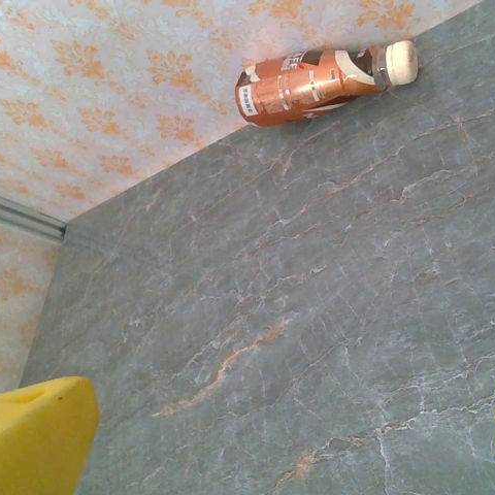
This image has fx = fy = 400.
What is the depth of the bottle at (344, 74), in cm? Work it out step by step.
Real size: about 16.5 cm
Edges: (236, 102), (415, 57)
Apparent size = sqrt((415 - 236)^2 + (102 - 57)^2) = 185 px
Distance from the camera = focal length * real size / apparent size = 400 * 16.5 / 185 = 35.7 cm
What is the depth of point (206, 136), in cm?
50.6
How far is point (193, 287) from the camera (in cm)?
42.3
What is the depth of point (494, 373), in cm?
22.4
